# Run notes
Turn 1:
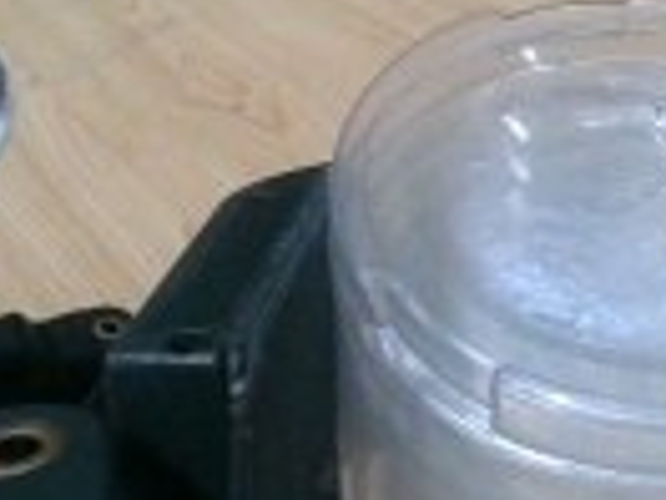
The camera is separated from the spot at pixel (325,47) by 417 mm.
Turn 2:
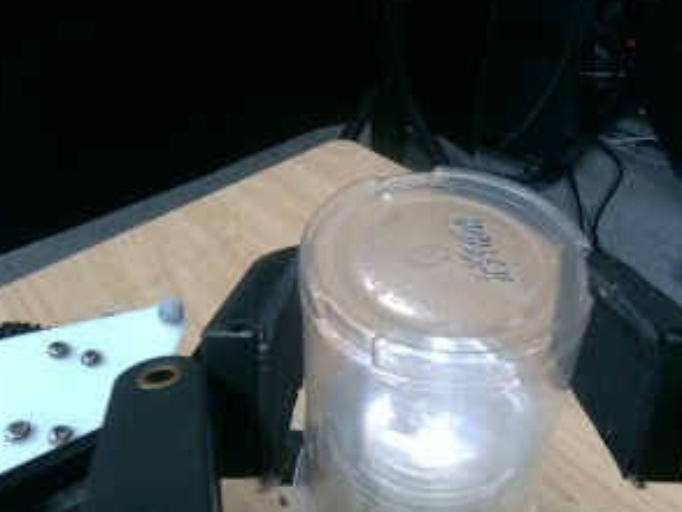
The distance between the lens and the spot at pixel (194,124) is 1311 mm.
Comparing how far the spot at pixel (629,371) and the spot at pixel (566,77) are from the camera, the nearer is the spot at pixel (629,371).
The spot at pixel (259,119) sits 1417 mm from the camera.
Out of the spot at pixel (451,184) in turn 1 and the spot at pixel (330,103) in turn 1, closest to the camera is the spot at pixel (451,184) in turn 1.
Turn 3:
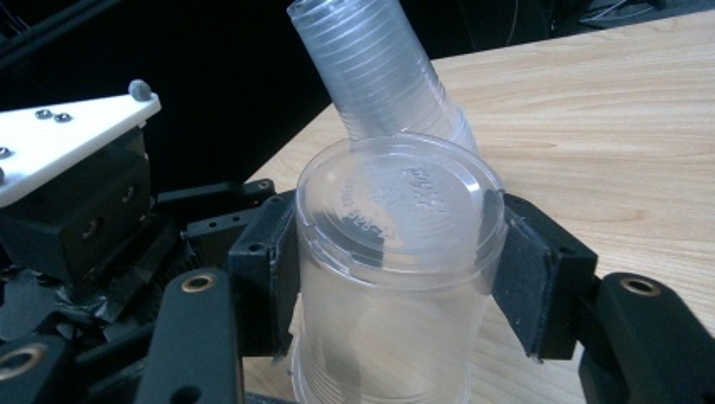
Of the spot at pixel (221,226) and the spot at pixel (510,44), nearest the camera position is the spot at pixel (221,226).
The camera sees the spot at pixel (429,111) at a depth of 190 mm.
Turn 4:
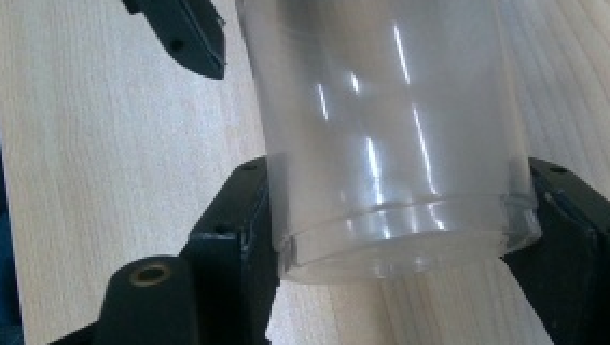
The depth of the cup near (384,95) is 75 mm.
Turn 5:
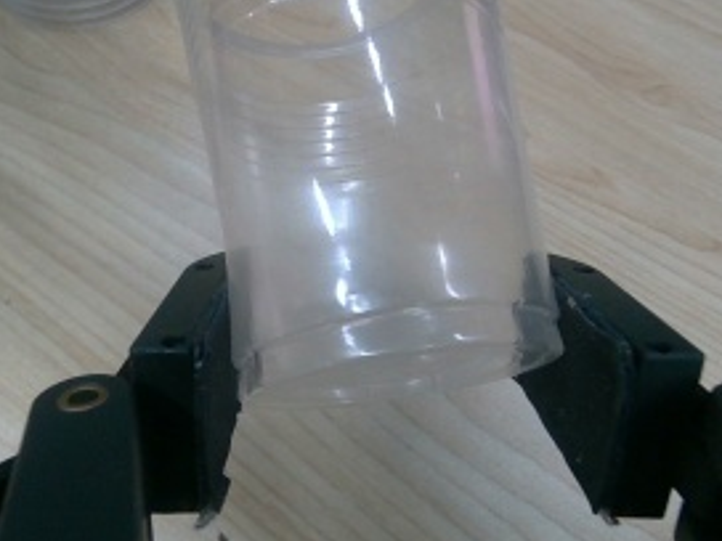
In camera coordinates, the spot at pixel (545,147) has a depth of 233 mm.
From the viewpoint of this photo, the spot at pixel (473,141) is 80 mm away.
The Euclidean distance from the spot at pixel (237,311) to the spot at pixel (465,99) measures 43 mm.
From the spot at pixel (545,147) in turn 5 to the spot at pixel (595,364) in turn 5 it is 170 mm.
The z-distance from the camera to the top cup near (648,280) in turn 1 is 83 mm.
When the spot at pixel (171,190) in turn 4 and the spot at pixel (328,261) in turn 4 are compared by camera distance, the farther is the spot at pixel (171,190) in turn 4.
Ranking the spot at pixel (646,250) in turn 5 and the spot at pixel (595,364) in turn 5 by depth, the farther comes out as the spot at pixel (646,250) in turn 5.
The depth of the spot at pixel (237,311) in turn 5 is 81 mm.
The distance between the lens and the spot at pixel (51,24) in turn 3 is 851 mm.
